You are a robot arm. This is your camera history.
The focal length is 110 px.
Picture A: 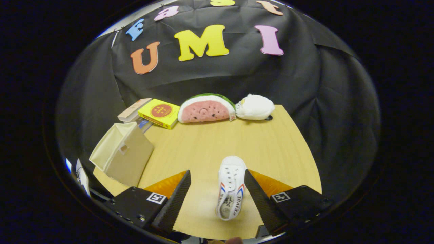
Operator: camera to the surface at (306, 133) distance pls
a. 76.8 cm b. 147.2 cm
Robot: a. 76.8 cm
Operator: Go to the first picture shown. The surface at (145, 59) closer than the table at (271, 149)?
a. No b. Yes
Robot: a. No
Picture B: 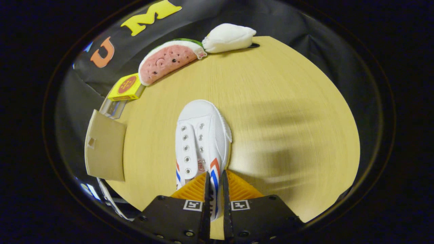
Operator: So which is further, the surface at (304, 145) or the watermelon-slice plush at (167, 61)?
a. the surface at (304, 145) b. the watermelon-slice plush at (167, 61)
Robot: b. the watermelon-slice plush at (167, 61)
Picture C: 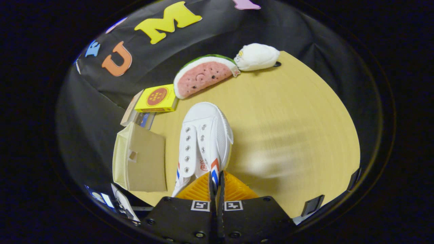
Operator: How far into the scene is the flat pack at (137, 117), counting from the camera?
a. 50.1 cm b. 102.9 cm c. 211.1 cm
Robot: a. 50.1 cm
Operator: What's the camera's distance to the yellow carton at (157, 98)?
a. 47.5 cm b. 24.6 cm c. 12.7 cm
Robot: a. 47.5 cm
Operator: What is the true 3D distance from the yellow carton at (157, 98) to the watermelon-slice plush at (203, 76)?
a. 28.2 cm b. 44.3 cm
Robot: a. 28.2 cm
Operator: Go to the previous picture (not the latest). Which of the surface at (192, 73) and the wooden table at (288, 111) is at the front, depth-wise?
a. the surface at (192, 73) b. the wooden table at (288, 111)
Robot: b. the wooden table at (288, 111)
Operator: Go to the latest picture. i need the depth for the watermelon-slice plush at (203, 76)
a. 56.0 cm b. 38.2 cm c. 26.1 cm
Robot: b. 38.2 cm
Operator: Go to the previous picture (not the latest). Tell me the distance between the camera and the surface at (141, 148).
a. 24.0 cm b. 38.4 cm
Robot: a. 24.0 cm
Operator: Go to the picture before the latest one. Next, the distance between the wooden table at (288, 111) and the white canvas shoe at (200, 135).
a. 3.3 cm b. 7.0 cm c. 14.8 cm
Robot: c. 14.8 cm
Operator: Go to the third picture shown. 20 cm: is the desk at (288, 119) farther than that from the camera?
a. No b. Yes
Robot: b. Yes
